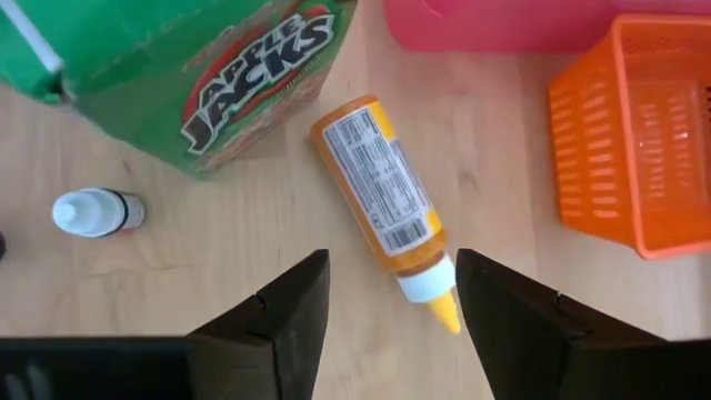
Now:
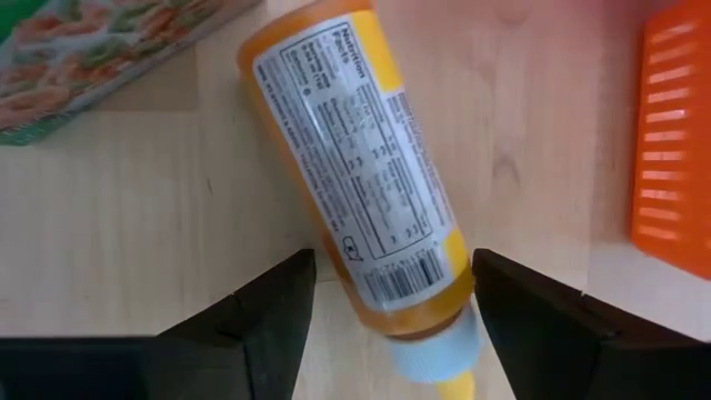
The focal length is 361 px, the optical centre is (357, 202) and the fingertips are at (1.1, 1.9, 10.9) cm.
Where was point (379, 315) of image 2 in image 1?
[393, 258]
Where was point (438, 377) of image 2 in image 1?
[430, 297]
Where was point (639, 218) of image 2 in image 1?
[565, 206]
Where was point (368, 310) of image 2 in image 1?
[387, 257]
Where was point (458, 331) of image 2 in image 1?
[439, 267]
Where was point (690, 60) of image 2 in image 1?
[570, 106]
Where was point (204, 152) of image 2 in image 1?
[290, 179]
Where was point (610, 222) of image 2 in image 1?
[545, 211]
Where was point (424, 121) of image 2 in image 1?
[412, 153]
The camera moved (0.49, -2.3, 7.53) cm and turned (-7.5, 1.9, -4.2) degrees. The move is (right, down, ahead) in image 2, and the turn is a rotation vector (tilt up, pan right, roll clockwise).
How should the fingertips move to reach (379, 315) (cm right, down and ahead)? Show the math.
Same point in image 1: (393, 258)
Lens distortion: small
With the camera's turn undone = (393, 258) rotated by (7.5, -1.9, 4.2) degrees = (378, 212)
Shift in y = 212 − 315 = -103 px
Pixels from centre = 212 − 202 = 10 px
Depth = (focal length × move down − pixels from centre × move ahead) ÷ shift = (361 × (-2.3) − 10 × 7.53) ÷ (-103) = (-830.3 − 75.3) ÷ (-103) = -905.6 ÷ (-103) = 8.8 cm
Right of the camera = (x − centre x) × depth ÷ focal length = (379 − 357) × 8.8 ÷ 361 = 0.5 cm
Down from the camera = (y − centre y) × depth ÷ focal length = (315 − 202) × 8.8 ÷ 361 = 2.8 cm
From the fingertips = (right, down, depth) − fingertips = (0.5, 2.8, 8.8) − (1.1, 1.9, 10.9) = (-0.6, 0.9, -2.1) cm
Would closing now pinch that exact spot? yes
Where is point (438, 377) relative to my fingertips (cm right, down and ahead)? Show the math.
Same point in image 1: (430, 297)
Lens distortion: small
With the camera's turn undone = (430, 297) rotated by (7.5, -1.9, 4.2) degrees = (411, 252)
Shift in y = 252 − 377 = -125 px
Pixels from centre = 252 − 202 = 50 px
Depth = (focal length × move down − pixels from centre × move ahead) ÷ shift = (361 × (-2.3) − 50 × 7.53) ÷ (-125) = (-830.3 − 376.5) ÷ (-125) = -1206.8 ÷ (-125) = 9.7 cm
Right of the camera = (x − centre x) × depth ÷ focal length = (438 − 357) × 9.7 ÷ 361 = 2.2 cm
Down from the camera = (y − centre y) × depth ÷ focal length = (377 − 202) × 9.7 ÷ 361 = 4.7 cm
From the fingertips = (right, down, depth) − fingertips = (2.2, 4.7, 9.7) − (1.1, 1.9, 10.9) = (1.1, 2.8, -1.2) cm
Would closing now pinch that exact spot? no
